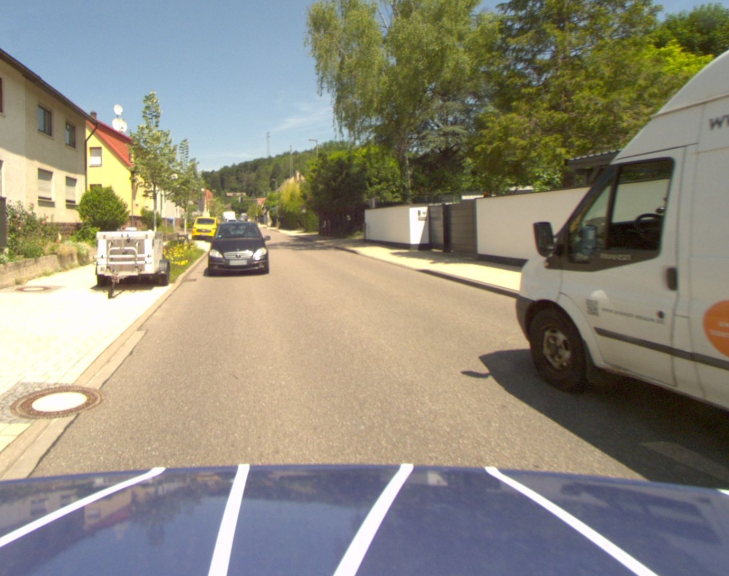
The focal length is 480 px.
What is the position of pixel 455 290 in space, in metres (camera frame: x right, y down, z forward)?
(1.83, 0.00, 11.37)

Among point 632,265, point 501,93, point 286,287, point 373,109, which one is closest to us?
point 632,265

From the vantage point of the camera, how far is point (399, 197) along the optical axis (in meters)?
31.8

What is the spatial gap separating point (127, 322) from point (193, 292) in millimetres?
3671

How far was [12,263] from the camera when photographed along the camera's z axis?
1019 centimetres

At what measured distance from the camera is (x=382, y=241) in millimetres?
24555

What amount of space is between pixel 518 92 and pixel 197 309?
10930 mm

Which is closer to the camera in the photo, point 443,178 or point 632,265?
point 632,265

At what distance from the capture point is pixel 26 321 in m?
7.14

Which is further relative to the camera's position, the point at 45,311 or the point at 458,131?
the point at 458,131

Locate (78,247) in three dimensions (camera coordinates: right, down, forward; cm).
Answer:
(-976, -125, 1478)

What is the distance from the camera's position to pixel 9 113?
1415 centimetres

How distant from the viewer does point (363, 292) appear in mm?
10950

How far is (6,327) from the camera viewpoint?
6806 mm

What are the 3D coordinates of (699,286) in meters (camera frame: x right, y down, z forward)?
(1.82, -0.04, 3.32)

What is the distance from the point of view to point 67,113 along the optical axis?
19.7m

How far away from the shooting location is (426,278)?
13319 mm

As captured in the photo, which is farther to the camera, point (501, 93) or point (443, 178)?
point (443, 178)

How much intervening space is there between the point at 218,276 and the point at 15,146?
9783 millimetres

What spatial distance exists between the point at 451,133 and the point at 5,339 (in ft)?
94.8

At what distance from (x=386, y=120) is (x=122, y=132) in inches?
817

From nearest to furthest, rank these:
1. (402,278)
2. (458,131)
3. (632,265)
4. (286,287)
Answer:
(632,265) < (286,287) < (402,278) < (458,131)

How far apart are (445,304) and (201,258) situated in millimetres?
13210
